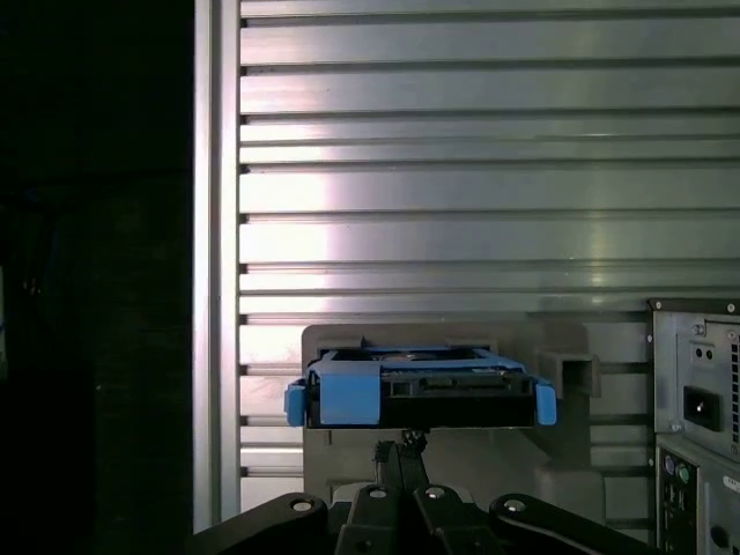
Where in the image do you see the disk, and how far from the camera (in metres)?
(423,394), 0.202 metres

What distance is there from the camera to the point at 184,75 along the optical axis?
118.5 cm

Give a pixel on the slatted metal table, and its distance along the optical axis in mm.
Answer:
(463, 174), 357 mm

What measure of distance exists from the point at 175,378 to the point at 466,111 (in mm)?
1055

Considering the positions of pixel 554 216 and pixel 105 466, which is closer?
pixel 554 216

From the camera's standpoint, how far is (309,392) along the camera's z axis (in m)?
0.199

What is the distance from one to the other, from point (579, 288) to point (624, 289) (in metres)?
0.035

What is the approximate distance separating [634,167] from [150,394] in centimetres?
117.7

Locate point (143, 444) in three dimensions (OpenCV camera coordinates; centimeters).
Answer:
(-57.4, 41.1, 116.2)

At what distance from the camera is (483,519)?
10.7cm

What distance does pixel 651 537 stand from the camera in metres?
0.344

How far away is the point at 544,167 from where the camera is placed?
13.99 inches

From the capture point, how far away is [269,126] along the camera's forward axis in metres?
0.365

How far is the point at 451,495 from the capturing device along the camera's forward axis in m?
0.112

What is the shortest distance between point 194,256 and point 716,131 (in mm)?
419

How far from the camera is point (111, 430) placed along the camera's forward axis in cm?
116.6

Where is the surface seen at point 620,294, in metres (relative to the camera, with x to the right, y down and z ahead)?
(0.195, 0.008, 0.352)

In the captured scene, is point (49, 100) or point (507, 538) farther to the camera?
point (49, 100)

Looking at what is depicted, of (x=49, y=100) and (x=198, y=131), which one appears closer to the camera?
(x=198, y=131)
